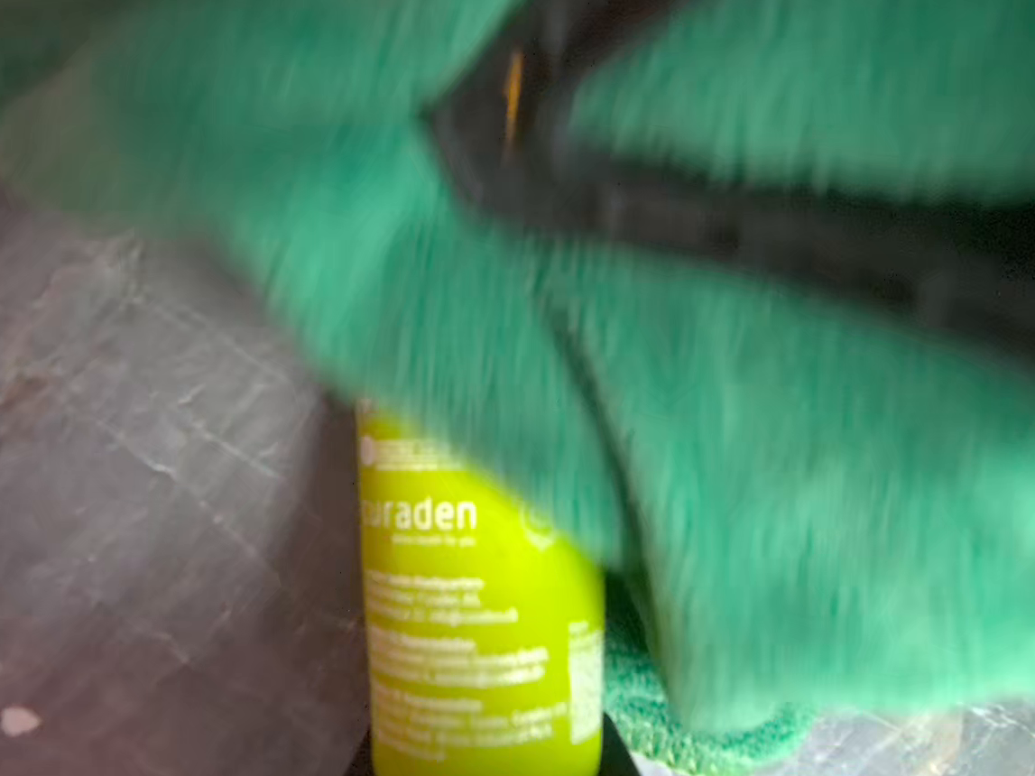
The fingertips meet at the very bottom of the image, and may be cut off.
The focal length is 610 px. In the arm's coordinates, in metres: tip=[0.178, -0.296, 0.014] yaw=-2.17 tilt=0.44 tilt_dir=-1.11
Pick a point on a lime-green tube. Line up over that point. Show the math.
Lime-green tube: at (479, 588)
Spot straight below the gripper: (490, 745)
Offset right in the picture ≈ -0.006 m
Offset up in the picture ≈ 0.031 m
Picture right, in the arm's axes = (cos(yaw), sin(yaw)) = (cos(-2.17), sin(-2.17)) = (-0.564, -0.826)
Picture up, in the arm's axes = (-sin(yaw), cos(yaw)) = (0.826, -0.564)
Move = offset right * picture right + offset up * picture up = -0.006 * (-0.564, -0.826) + 0.031 * (0.826, -0.564) = (0.029, -0.013) m
New position = tip + move = (0.178, -0.296) + (0.029, -0.013) = (0.207, -0.309) m
Length of the move = sqrt(0.029^2 + (-0.013)^2) = 0.032 m
Already lined up (within 0.02 m)? 0.032 >= 0.02, so no
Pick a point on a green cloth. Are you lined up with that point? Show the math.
Green cloth: at (1027, 521)
Spot straight below the gripper: (490, 745)
Offset right in the picture ≈ 0.053 m
Offset up in the picture ≈ 0.040 m
Picture right, in the arm's axes = (cos(yaw), sin(yaw)) = (cos(-2.17), sin(-2.17)) = (-0.564, -0.826)
Picture up, in the arm's axes = (-sin(yaw), cos(yaw)) = (0.826, -0.564)
Move = offset right * picture right + offset up * picture up = 0.053 * (-0.564, -0.826) + 0.040 * (0.826, -0.564) = (0.003, -0.066) m
New position = tip + move = (0.178, -0.296) + (0.003, -0.066) = (0.181, -0.362) m
Length of the move = sqrt(0.003^2 + (-0.066)^2) = 0.066 m
Lined up (within 0.02 m)? 0.066 >= 0.02, so no
